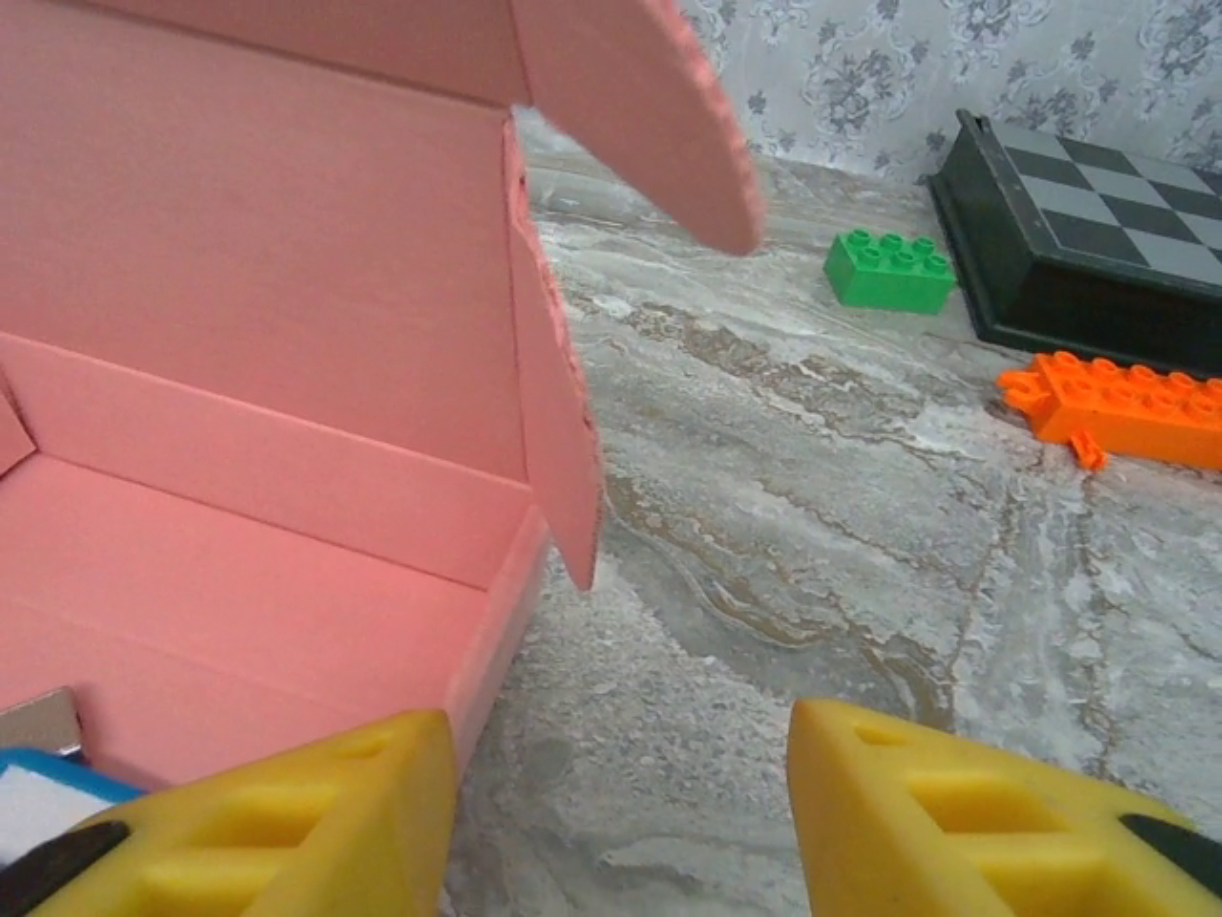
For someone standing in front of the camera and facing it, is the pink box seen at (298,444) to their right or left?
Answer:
right
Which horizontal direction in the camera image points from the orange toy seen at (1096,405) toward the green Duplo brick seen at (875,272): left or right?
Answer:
left
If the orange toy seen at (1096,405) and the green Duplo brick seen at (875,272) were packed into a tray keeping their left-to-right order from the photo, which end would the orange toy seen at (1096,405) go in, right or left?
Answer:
right
